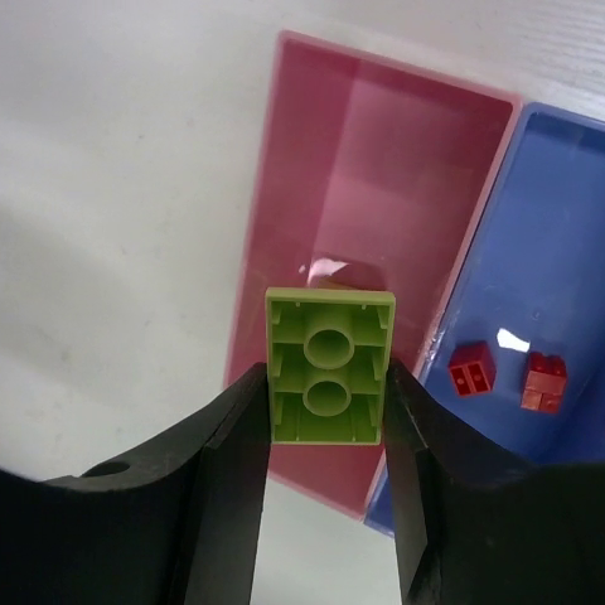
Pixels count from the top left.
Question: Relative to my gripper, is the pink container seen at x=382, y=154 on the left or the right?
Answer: Right, no doubt.

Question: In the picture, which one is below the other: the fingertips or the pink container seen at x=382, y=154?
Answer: The fingertips appear below the pink container seen at x=382, y=154 in the picture.

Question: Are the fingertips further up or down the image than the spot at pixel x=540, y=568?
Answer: The fingertips are further up in the image.

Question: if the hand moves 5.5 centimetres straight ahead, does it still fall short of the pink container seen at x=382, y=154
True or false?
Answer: true

